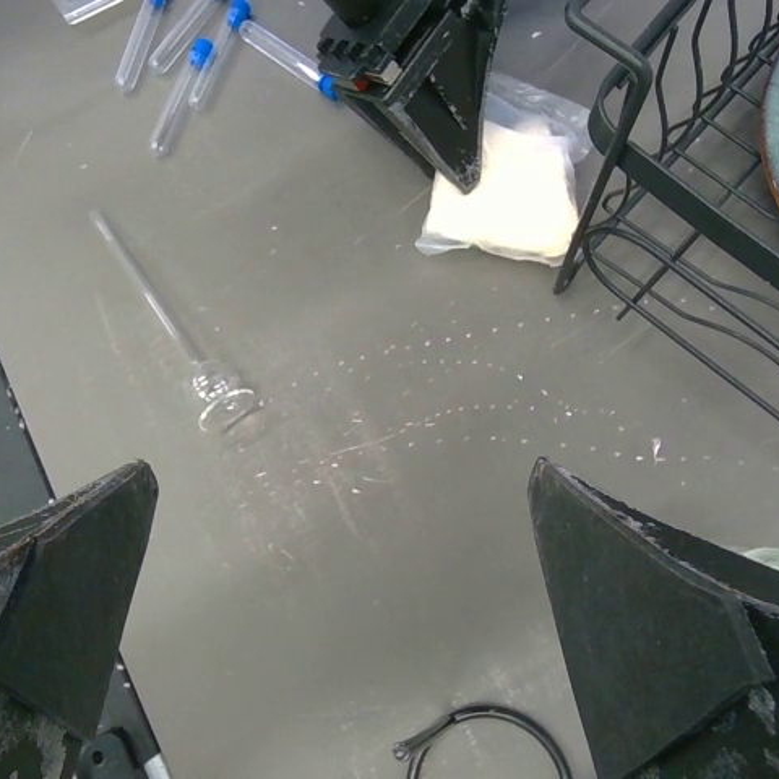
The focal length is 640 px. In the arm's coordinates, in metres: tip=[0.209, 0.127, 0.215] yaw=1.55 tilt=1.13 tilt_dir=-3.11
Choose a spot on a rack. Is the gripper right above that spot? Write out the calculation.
Rack: pixel (690, 203)
Spot straight below the gripper: (379, 526)
Error right in the image: about 0.113 m
Error up in the image: about 0.100 m
Image right, in the arm's axes = (cos(yaw), sin(yaw)) = (cos(1.55), sin(1.55)) = (0.021, 1.000)
Image up, in the arm's axes = (-sin(yaw), cos(yaw)) = (-1.000, 0.021)
Move = error right * image right + error up * image up = 0.113 * (0.021, 1.000) + 0.100 * (-1.000, 0.021) = (-0.098, 0.115) m
Goal = tip + move = (0.209, 0.127) + (-0.098, 0.115) = (0.111, 0.242) m
Distance to move = sqrt((-0.098)^2 + 0.115^2) = 0.151 m
Lined up (within 0.02 m)? 0.151 >= 0.02, so no
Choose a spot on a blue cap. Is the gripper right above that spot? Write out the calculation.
Blue cap: pixel (203, 47)
Spot straight below the gripper: (379, 526)
Error right in the image: about -0.117 m
Error up in the image: about 0.313 m
Image right, in the arm's axes = (cos(yaw), sin(yaw)) = (cos(1.55), sin(1.55)) = (0.021, 1.000)
Image up, in the arm's axes = (-sin(yaw), cos(yaw)) = (-1.000, 0.021)
Move = error right * image right + error up * image up = -0.117 * (0.021, 1.000) + 0.313 * (-1.000, 0.021) = (-0.315, -0.110) m
Goal = tip + move = (0.209, 0.127) + (-0.315, -0.110) = (-0.106, 0.017) m
Distance to move = sqrt((-0.315)^2 + (-0.110)^2) = 0.334 m
Lined up (within 0.02 m)? 0.334 >= 0.02, so no
